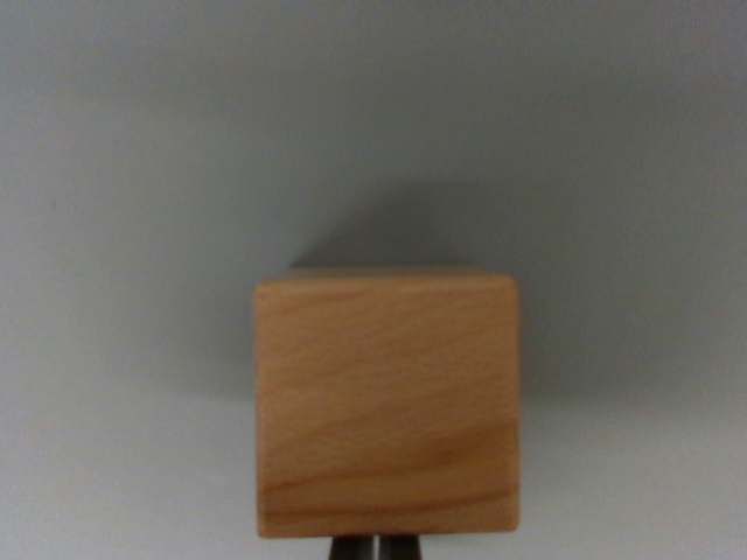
| the plain grey-white table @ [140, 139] camera range | 155 mm. |
| the cube_width | 43 mm. |
| distance from the plain grey-white table to the cube @ [386, 404] | 83 mm. |
